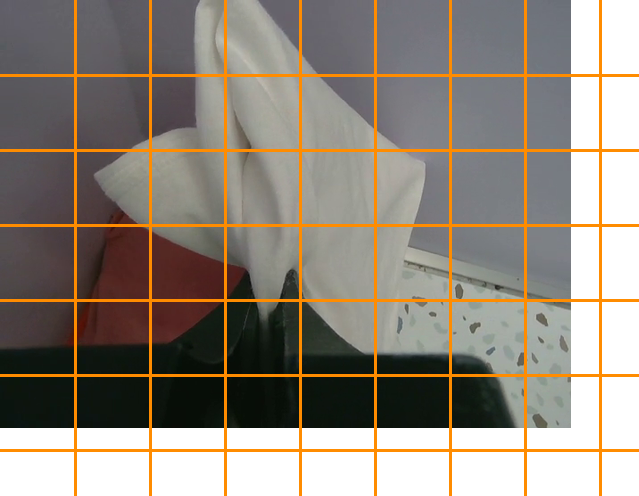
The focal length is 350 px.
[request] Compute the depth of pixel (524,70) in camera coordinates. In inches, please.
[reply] 8.2in
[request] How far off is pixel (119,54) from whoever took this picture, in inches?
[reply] 10.5in
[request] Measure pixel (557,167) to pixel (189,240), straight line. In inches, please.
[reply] 11.7in
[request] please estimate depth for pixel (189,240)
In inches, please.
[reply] 5.1in
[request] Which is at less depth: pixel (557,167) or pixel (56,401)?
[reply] Pixel (56,401)
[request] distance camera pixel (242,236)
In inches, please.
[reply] 4.6in
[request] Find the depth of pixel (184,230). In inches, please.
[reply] 5.0in
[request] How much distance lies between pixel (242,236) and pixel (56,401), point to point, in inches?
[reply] 3.5in
